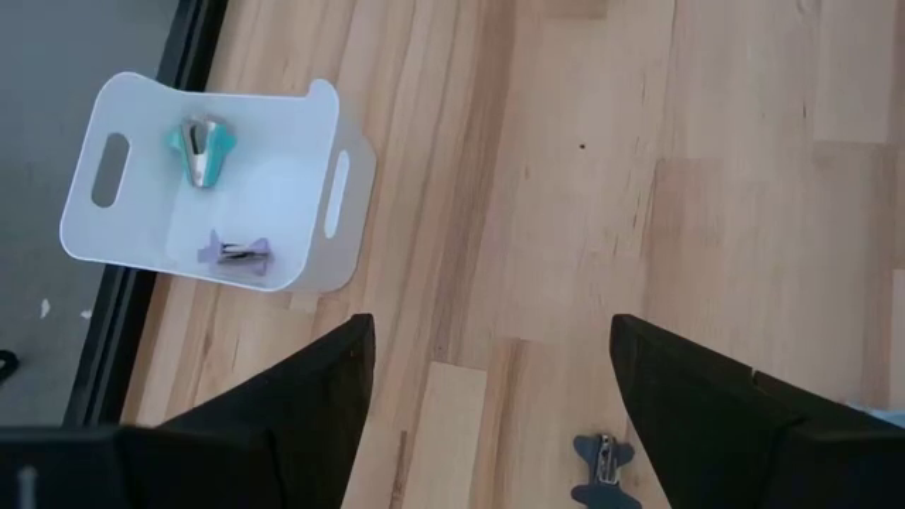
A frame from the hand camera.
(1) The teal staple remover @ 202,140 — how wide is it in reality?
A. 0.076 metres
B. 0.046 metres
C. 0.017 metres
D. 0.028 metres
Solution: B. 0.046 metres
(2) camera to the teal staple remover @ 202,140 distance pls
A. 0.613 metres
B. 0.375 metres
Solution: B. 0.375 metres
